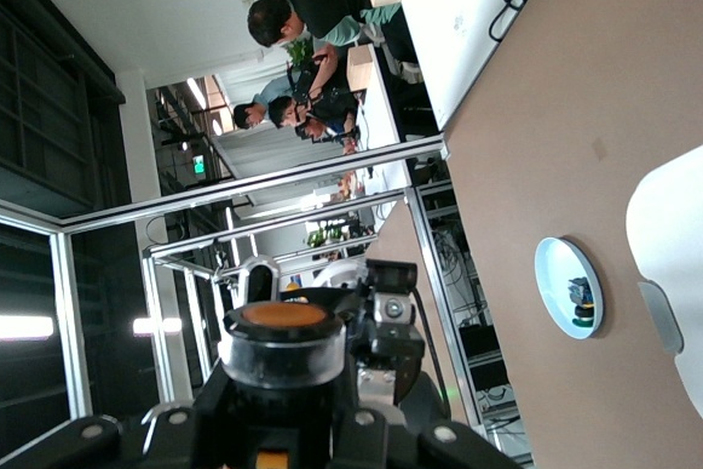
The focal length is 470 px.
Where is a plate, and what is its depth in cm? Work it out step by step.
Position in the image: (562, 264)
Endpoints: (548, 238), (590, 335)
Size in pixels = √((590 - 548)² + (335 - 238)²) = 106 px
Actual size ≈ 18.1 cm
Depth = focal length · actual size / size in pixels = 470 · 18.1 / 106 = 80.3 cm
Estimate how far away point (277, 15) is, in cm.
197.0
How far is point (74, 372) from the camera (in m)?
1.28
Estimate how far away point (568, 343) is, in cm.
90.5
